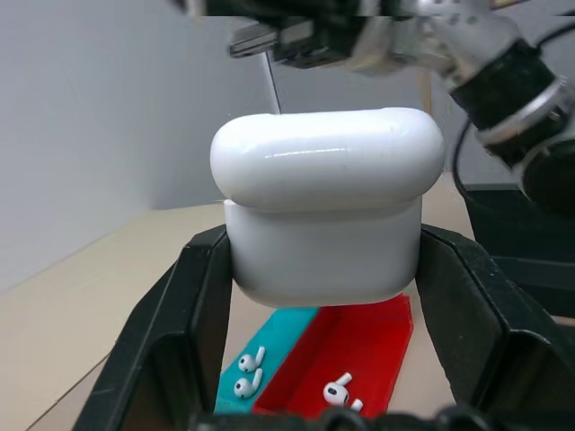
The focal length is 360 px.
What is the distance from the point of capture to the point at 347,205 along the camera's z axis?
0.077 metres

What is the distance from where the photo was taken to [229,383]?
28.9 cm

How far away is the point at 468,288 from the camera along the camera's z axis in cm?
6.8

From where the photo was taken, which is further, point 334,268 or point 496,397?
point 334,268

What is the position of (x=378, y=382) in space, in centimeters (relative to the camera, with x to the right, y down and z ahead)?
(6.7, 12.3, 26.0)

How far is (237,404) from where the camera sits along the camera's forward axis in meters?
0.268

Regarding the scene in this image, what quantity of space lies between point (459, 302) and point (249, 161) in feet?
0.167

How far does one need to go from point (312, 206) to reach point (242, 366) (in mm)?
261

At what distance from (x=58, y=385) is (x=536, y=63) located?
0.490 meters

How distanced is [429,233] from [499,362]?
0.035 m

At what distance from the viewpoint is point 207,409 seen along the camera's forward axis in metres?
0.069

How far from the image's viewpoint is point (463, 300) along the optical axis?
0.227 ft

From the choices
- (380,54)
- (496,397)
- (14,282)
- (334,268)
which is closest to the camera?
(496,397)

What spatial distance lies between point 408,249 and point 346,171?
0.097 ft

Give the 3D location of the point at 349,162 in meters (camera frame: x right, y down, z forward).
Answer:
(0.012, -0.011, 0.072)

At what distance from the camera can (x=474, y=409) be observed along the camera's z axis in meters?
0.066

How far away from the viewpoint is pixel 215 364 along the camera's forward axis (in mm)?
72

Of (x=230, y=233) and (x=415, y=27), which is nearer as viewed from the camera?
(x=230, y=233)

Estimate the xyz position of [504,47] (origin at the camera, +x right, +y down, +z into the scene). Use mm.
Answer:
(147, -116, 236)

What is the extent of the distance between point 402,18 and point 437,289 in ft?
0.670

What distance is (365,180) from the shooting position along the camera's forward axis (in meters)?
0.073

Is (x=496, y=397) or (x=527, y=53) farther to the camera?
(x=527, y=53)

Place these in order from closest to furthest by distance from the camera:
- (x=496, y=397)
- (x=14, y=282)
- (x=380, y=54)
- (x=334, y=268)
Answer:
(x=496, y=397), (x=334, y=268), (x=380, y=54), (x=14, y=282)
